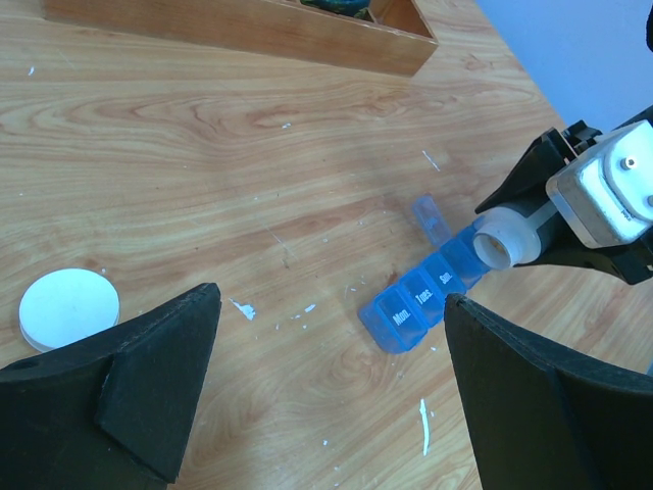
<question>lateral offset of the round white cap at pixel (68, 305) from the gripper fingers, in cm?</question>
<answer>Estimate: 12.0 centimetres to the left.</answer>
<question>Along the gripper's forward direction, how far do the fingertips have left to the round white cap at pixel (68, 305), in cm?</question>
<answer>1.1 centimetres in the pointing direction.</answer>
